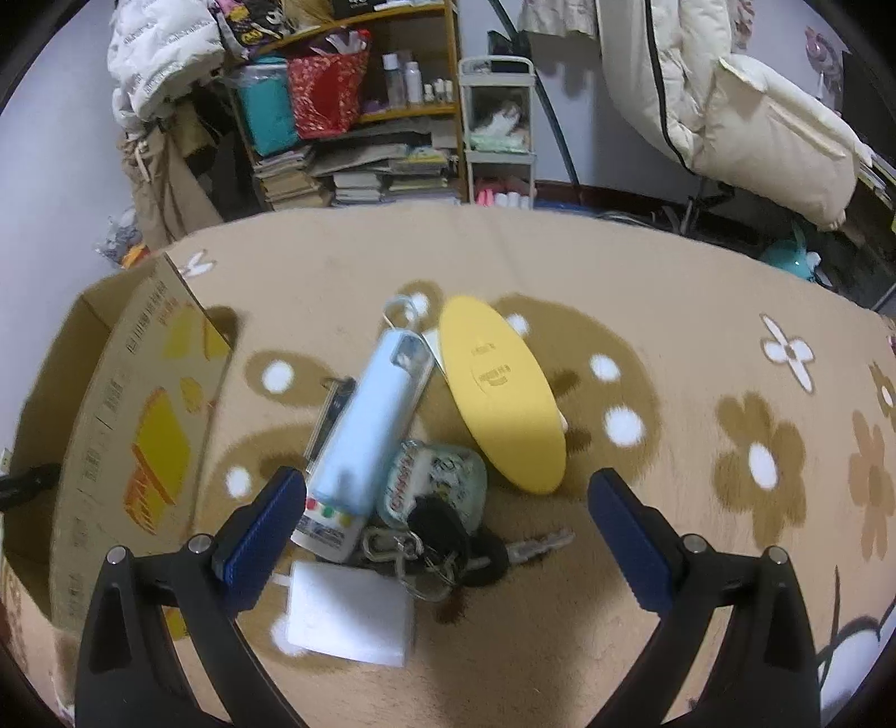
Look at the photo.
The yellow oval disc: how wide? Roughly is fine. Say it as you would aloud.
Answer:
five centimetres
Give the depth of the yellow oval disc relative to the camera. Roughly is fine. Say it as you would aloud.
Answer:
nineteen centimetres
